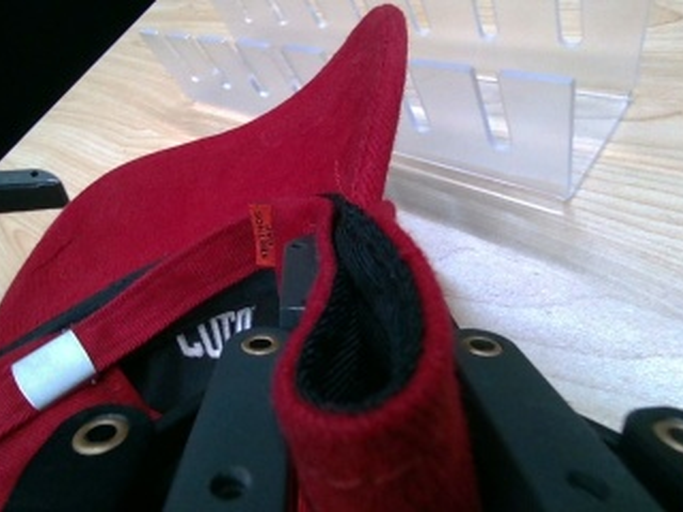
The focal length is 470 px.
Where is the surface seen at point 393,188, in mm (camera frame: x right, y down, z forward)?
(27, -35, 245)

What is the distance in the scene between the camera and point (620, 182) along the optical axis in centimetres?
20.4

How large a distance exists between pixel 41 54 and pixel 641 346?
737mm

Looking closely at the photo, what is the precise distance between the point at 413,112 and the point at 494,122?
0.038m

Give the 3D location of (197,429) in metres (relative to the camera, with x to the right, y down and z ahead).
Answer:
(-0.019, 0.022, 0.058)

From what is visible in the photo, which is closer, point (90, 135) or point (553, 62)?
point (553, 62)

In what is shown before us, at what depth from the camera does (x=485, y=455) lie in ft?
0.208

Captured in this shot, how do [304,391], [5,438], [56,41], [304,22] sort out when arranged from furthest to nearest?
[56,41] → [304,22] → [5,438] → [304,391]

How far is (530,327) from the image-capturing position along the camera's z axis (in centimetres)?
18.5

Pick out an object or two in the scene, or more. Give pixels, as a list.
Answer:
- red cap (178, 214)
- clear rack (498, 97)

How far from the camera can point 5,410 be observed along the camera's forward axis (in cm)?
13.1

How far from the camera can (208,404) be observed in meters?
0.063

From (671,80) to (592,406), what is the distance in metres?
0.157

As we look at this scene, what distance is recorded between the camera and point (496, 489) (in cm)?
6.0

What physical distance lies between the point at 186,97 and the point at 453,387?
0.367 metres

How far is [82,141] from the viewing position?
1.307 feet

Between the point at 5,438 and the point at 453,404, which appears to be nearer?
the point at 453,404

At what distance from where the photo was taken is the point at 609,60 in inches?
8.32
